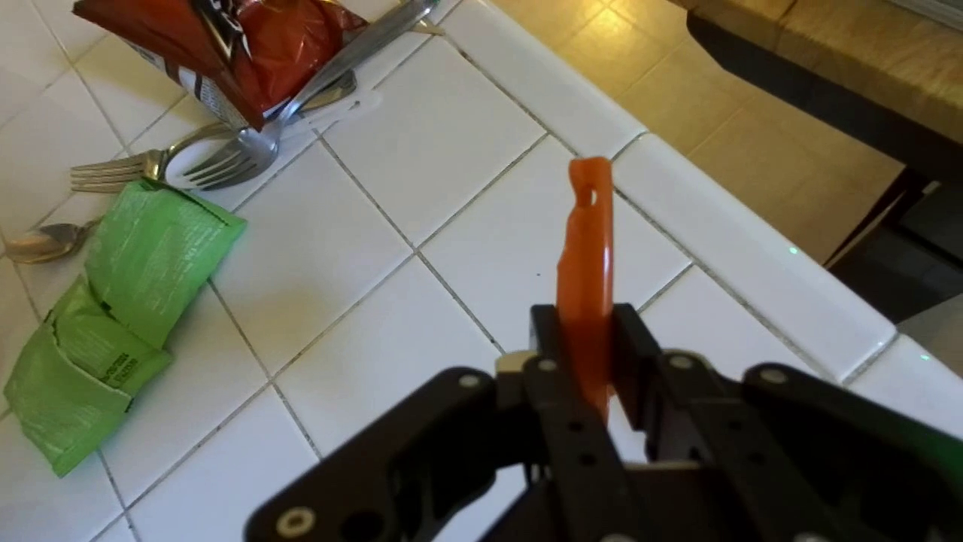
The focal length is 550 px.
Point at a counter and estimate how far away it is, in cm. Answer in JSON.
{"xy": [377, 369], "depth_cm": 30.8}
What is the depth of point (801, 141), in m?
1.27
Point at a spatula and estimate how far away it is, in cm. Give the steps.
Position in the image: (590, 232)
Edge pixels: (557, 287), (612, 287)
Size in the image = 612 - 557 = 55 px
Real size ≈ 1.6 cm
Distance = focal length * real size / size in the image = 550 * 1.6 / 55 = 16.0 cm
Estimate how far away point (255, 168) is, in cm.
36.9
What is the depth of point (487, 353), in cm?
29.5
